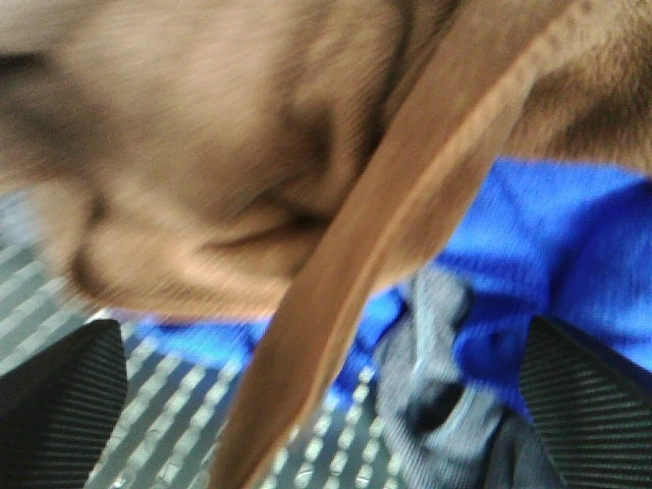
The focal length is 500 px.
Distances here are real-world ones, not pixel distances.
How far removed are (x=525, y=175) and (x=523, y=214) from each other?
0.01m

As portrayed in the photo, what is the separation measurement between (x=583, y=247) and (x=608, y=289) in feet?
0.04

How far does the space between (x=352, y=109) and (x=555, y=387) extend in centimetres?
8.0

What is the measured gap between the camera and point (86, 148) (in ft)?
0.51

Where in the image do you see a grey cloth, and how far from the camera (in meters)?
[433, 347], 0.172 meters

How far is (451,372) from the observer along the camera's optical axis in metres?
0.17

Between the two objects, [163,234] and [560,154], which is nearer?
[560,154]

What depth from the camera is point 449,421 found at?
177 millimetres

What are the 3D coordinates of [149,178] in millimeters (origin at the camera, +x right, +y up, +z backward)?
(-54, 14, -157)

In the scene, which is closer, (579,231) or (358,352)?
(579,231)

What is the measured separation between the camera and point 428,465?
18.4 cm

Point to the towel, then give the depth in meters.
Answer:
(205, 153), 0.151 meters

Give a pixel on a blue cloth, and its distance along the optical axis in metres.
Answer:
[571, 256], 0.140 metres

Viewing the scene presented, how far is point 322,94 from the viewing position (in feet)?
0.44

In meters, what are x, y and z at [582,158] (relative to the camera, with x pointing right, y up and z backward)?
(0.060, 0.015, -0.118)

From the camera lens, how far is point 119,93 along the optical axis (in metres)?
0.15

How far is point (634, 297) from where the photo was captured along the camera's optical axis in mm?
126

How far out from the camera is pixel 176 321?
18.6cm

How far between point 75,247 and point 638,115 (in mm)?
164
